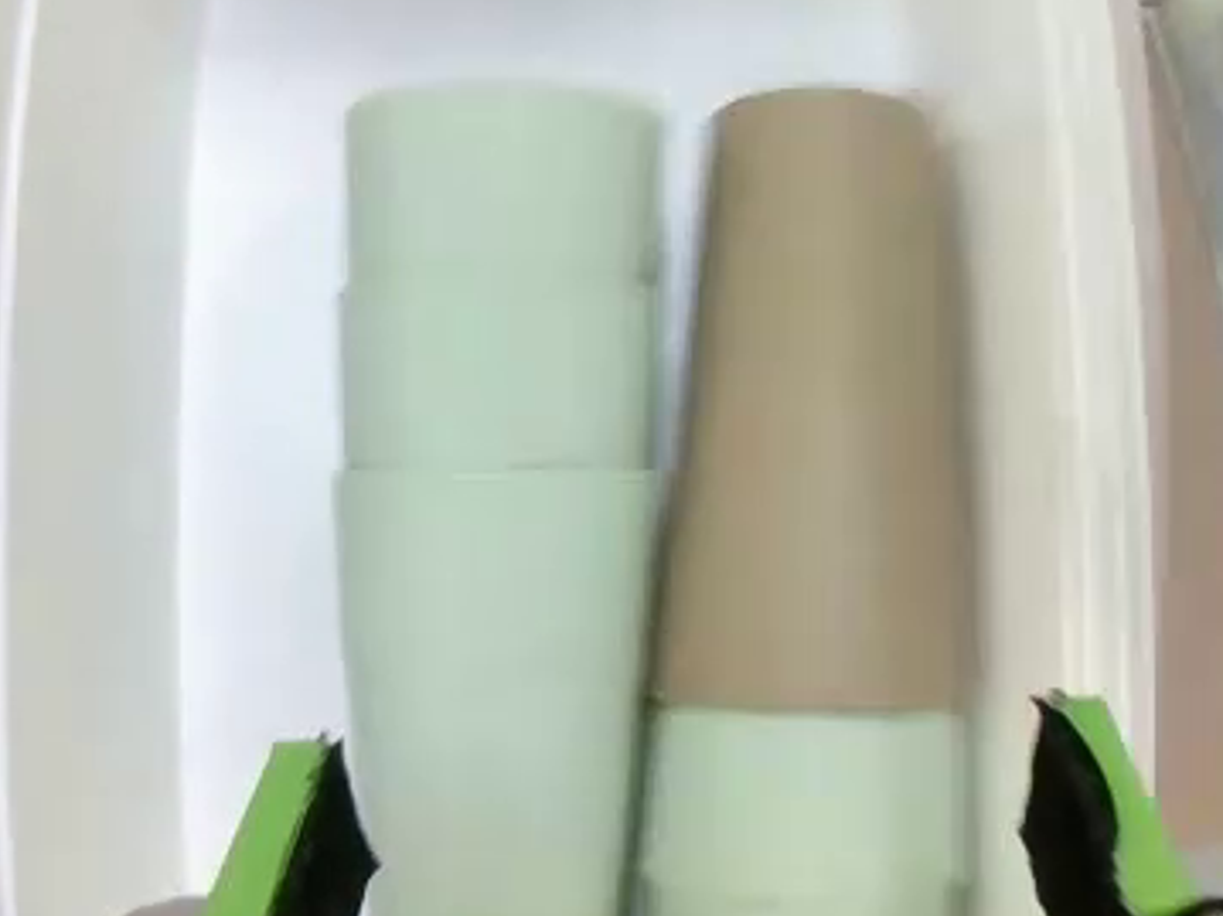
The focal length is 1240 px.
Input: If something is placed just left of the mint cup at x=468, y=369 in the picture, is it on the side of the mint cup at x=468, y=369 that faces the tan cup at x=822, y=488?
(A) no
(B) yes
Output: A
Input: Switching this landscape shot to portrait by rotating it 90 degrees to the right, is the tan cup at x=822, y=488 above or below the mint cup at x=468, y=369?
(A) above
(B) below
Output: B
